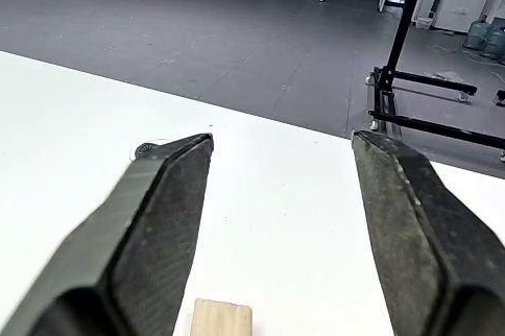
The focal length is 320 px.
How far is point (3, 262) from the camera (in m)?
0.218
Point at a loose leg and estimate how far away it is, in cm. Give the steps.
Pixel: (219, 330)
Endpoints: (191, 328), (250, 330)
Size in the image = √((250 - 191)² + (330 - 328)²) = 59 px
True size ≈ 3.4 cm
Depth = focal length × true size / size in the image = 320 × 3.4 / 59 = 18.4 cm
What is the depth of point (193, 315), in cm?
18.5
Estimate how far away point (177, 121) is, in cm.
39.2
